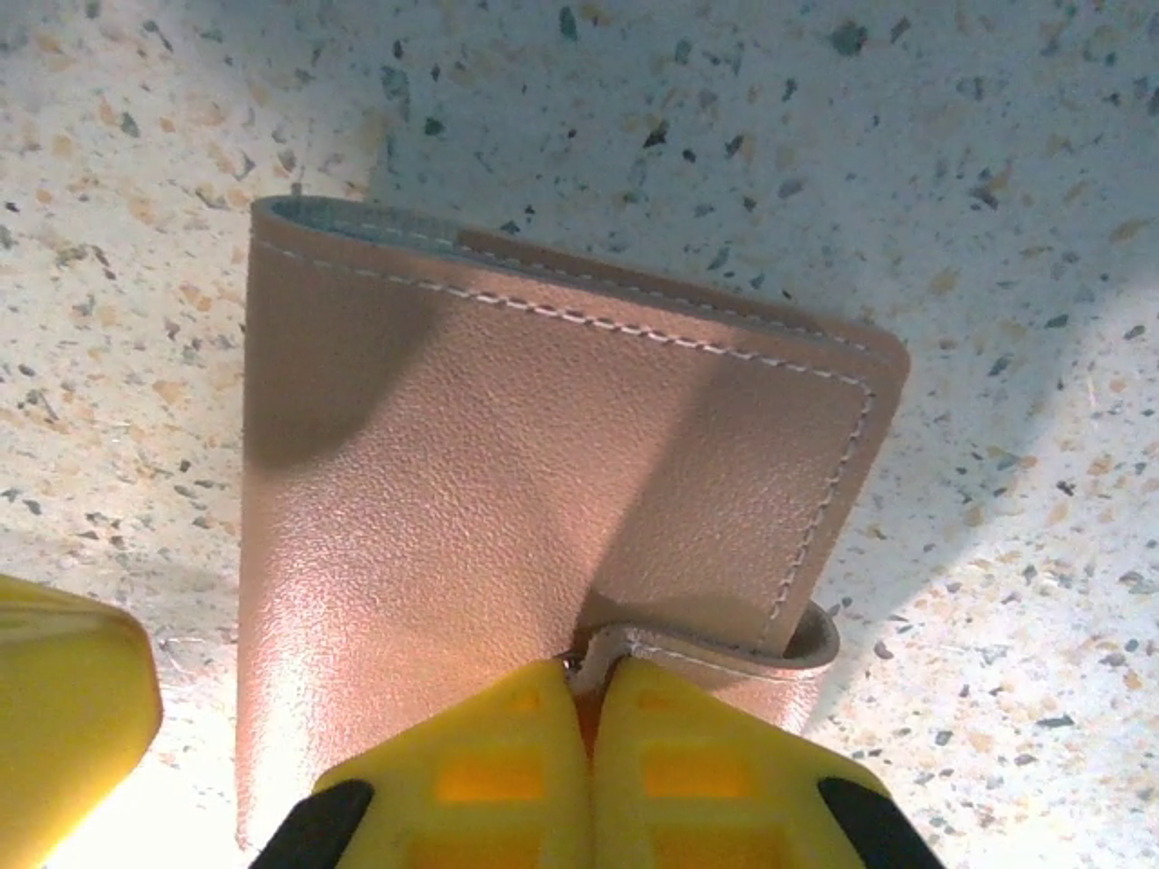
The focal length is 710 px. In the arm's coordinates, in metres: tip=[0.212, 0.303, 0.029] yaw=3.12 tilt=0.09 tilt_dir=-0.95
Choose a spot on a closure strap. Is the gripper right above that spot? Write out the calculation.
Closure strap: at (725, 650)
Where the gripper would land: (598, 613)
Gap right in the image ~ 0.017 m
Gap up in the image ~ 0.007 m, ignoring height (the point only appears below the landing spot because of the viewpoint)
Image right, in the arm's axes = (cos(yaw), sin(yaw)) = (cos(3.12), sin(3.12)) = (-1.000, 0.022)
Image up, in the arm's axes = (-sin(yaw), cos(yaw)) = (-0.022, -1.000)
Move = gap right * image right + gap up * image up = 0.017 * (-1.000, 0.022) + 0.007 * (-0.022, -1.000) = (-0.017, -0.007) m
Goal = tip + move = (0.212, 0.303) + (-0.017, -0.007) = (0.195, 0.296) m
Distance to move = sqrt((-0.017)**2 + (-0.007)**2) = 0.018 m
Lined up (within 0.02 m)? 0.018 < 0.02, so yes
